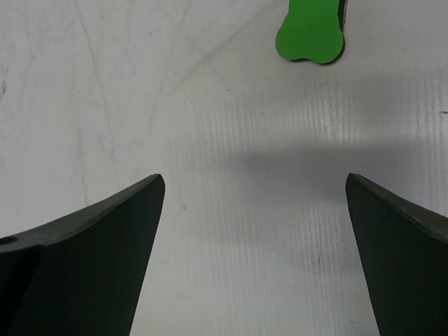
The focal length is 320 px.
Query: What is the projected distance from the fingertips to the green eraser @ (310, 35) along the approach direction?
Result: 8.9 cm.
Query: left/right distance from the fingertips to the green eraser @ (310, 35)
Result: Something like 3.3 cm right.
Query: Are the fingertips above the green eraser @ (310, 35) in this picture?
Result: No.
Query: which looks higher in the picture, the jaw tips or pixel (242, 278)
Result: The jaw tips are higher in the picture.
